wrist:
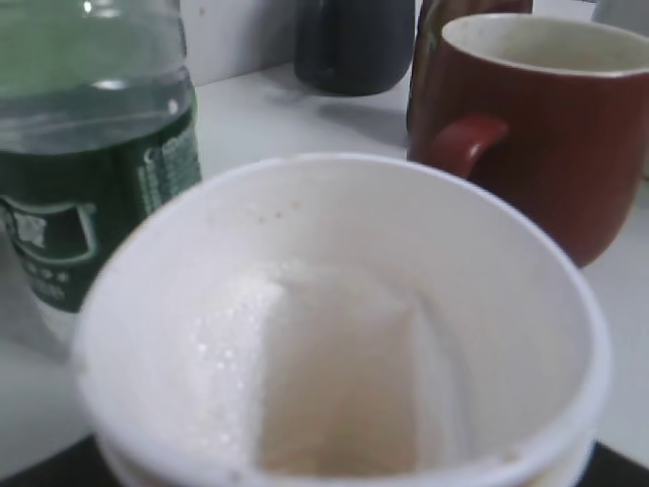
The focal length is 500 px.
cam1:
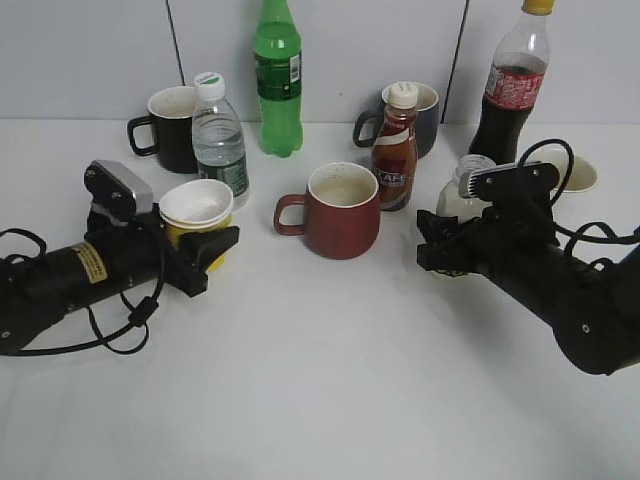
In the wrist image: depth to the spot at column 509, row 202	177 mm
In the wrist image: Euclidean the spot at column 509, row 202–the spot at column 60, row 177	140 mm
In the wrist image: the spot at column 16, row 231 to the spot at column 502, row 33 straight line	197 mm
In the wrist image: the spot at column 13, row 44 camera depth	110 mm
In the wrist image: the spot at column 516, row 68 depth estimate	156 mm
